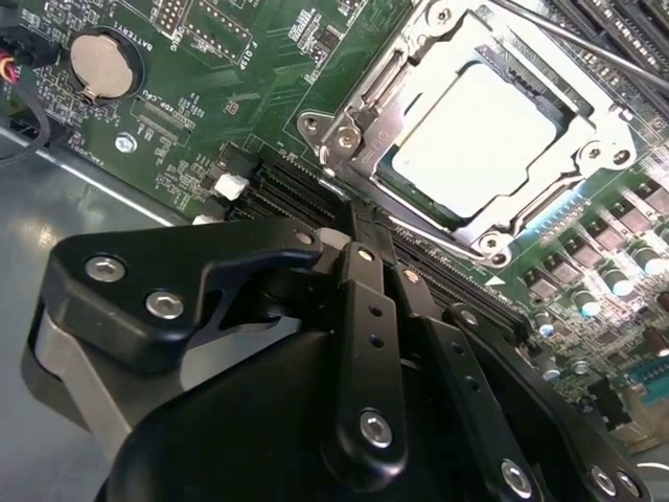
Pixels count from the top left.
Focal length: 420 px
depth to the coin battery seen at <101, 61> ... 0.132 m.
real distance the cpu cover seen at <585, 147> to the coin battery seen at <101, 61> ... 0.160 m.
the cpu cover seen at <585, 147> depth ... 0.136 m.
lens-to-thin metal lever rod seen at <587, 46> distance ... 0.124 m.
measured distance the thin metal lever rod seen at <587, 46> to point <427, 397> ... 0.116 m.
